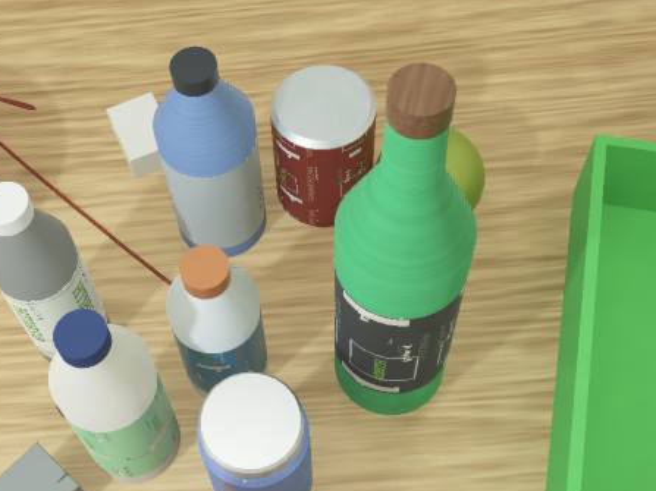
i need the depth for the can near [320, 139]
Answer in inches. 25.6 inches.
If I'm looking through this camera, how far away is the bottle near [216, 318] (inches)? About 22.6 inches.
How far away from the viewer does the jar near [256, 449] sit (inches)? The depth is 21.1 inches.
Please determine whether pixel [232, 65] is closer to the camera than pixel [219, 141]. no
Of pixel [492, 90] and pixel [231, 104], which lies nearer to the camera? Looks like pixel [231, 104].
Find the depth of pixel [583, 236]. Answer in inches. It's 26.3 inches away.
